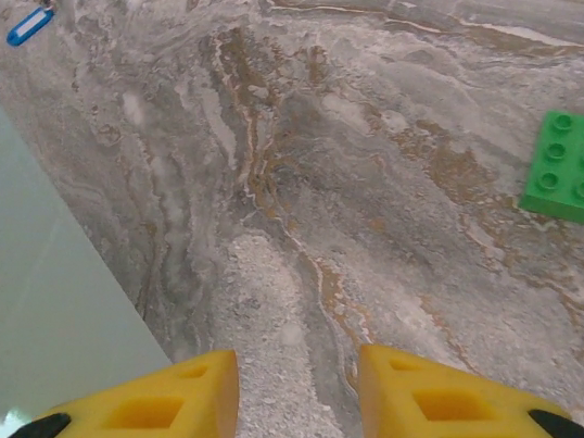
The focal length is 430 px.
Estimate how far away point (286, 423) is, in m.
0.21
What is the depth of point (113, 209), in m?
0.28
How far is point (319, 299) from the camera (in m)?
0.23
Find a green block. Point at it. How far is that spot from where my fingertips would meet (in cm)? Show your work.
Where the fingertips would meet: pixel (298, 367), depth ≈ 9.3 cm
Green block: pixel (575, 149), depth ≈ 20.1 cm
Ahead = object depth − fingertip depth = 20.1 − 9.3 = 10.8 cm
Right of the fingertips ≈ 13.4 cm
Down from the fingertips ≈ -6.3 cm
Total distance = √(ahead² + right² + down²) = √(10.8² + 13.4² + (-6.3)²) = 18.3 cm
